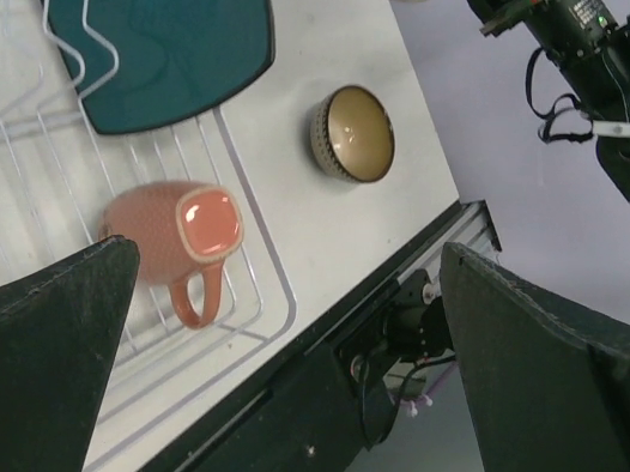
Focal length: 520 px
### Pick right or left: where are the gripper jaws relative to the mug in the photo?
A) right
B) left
A

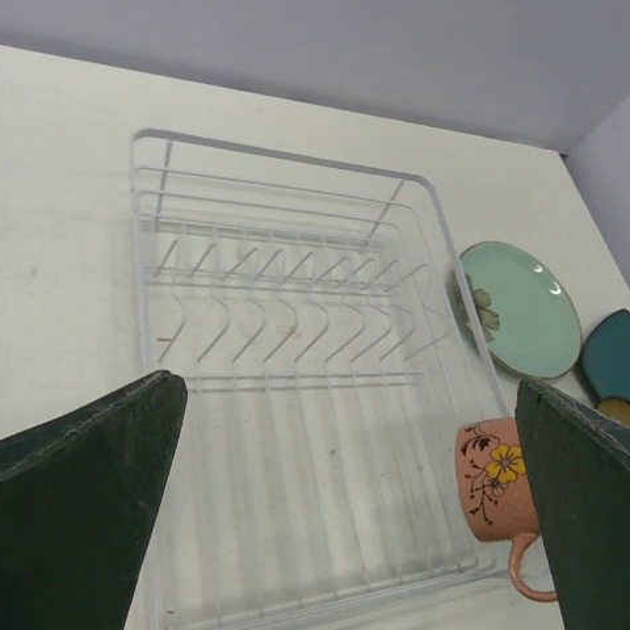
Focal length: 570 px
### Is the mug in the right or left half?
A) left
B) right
B

